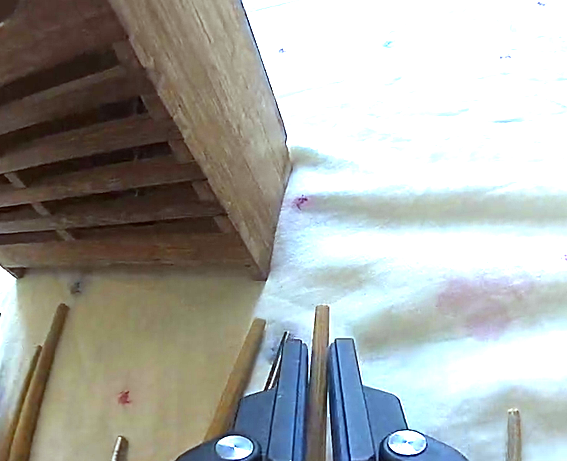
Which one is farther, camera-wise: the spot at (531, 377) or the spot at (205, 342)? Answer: The spot at (205, 342)
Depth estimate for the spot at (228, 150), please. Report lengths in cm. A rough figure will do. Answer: 14cm
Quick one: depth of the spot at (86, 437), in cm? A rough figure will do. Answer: 15cm
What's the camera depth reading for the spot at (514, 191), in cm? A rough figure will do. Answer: 15cm
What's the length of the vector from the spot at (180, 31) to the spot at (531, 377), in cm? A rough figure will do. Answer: 13cm
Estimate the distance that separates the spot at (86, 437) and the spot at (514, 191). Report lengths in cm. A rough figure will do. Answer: 17cm
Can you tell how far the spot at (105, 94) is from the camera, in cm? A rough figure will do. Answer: 11cm
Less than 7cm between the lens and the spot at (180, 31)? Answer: No
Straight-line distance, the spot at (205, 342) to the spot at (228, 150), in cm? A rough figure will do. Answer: 6cm
